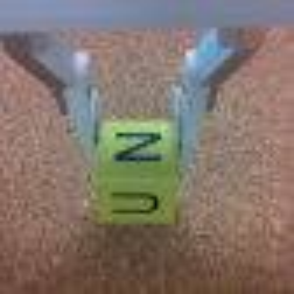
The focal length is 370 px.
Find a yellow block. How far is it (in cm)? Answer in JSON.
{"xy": [138, 180], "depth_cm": 16.8}
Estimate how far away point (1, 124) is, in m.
0.258
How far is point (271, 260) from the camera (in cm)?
19.6
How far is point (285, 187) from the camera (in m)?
0.226
